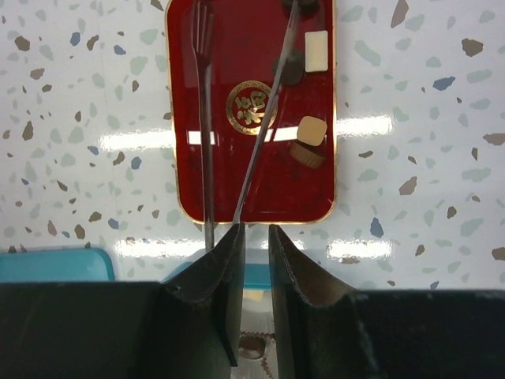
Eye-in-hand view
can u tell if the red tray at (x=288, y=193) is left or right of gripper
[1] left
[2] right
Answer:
2
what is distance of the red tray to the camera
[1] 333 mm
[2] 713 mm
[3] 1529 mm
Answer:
1
